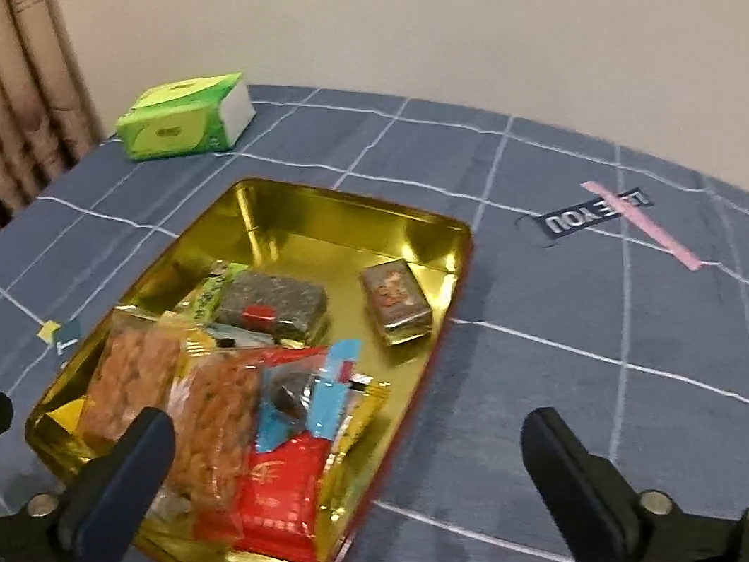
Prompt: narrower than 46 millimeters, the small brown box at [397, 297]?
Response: yes

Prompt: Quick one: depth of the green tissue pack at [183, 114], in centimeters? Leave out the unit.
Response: 40.8

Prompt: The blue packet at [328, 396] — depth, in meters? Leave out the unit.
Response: 0.168

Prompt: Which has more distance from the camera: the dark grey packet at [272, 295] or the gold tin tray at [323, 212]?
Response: gold tin tray

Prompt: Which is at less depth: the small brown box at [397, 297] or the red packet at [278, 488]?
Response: red packet

